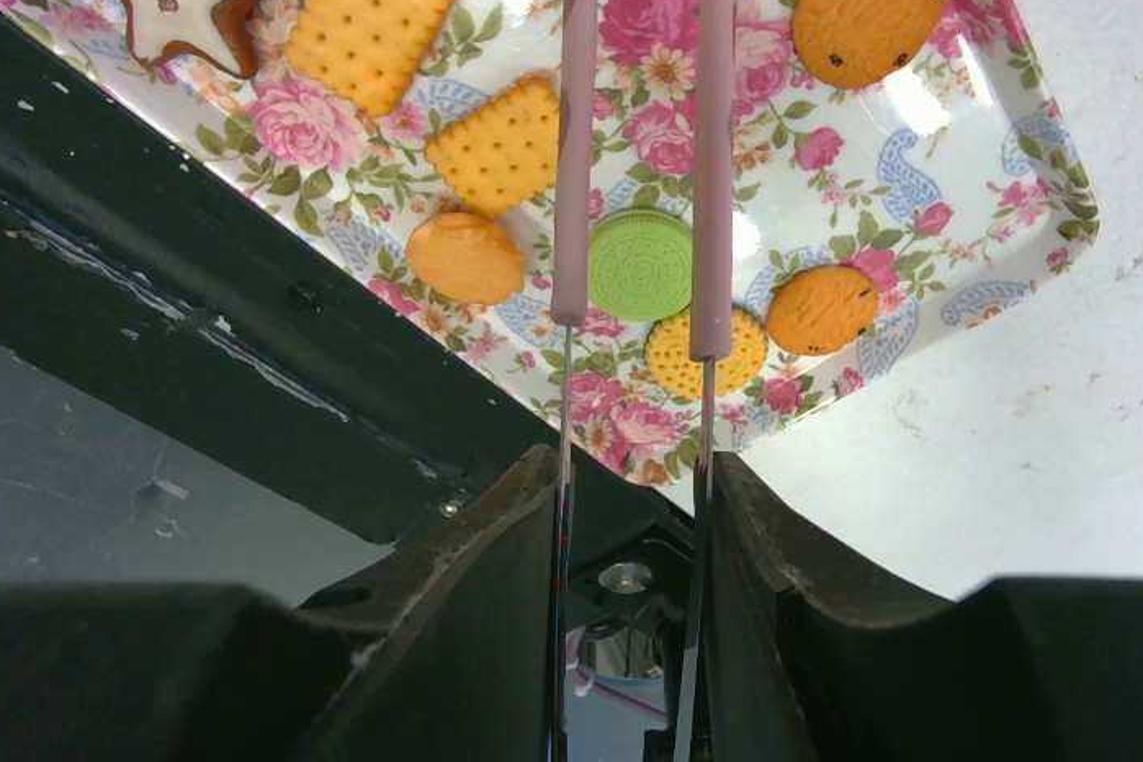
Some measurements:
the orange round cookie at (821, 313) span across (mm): 41
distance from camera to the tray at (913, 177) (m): 0.244
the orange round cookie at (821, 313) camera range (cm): 27.2
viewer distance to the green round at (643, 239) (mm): 247
